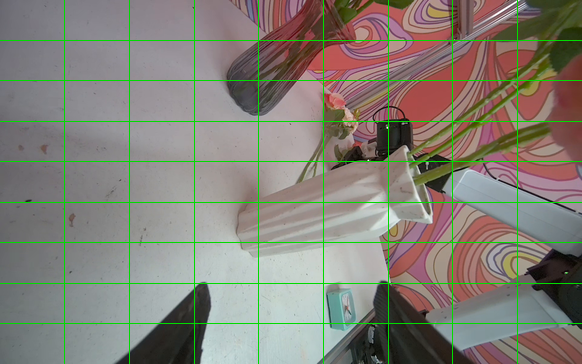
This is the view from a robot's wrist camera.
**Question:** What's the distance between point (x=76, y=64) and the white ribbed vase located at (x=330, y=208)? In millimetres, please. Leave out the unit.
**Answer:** 305

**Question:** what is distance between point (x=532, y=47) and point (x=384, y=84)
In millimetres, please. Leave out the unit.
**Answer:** 407

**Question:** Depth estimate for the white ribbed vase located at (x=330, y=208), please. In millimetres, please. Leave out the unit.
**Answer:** 209

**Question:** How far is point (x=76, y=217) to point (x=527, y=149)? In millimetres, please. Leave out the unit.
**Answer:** 944

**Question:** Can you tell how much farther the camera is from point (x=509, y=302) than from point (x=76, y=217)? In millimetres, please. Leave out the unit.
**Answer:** 147

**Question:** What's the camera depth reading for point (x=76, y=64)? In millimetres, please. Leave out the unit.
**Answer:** 216

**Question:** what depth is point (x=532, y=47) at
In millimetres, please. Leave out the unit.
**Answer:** 594

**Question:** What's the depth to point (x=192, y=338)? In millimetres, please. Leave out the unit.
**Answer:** 80

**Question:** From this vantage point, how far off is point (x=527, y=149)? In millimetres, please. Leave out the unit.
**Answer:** 571

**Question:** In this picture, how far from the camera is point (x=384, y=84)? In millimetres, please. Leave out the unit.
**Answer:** 845

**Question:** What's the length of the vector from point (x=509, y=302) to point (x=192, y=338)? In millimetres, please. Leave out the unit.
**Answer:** 483

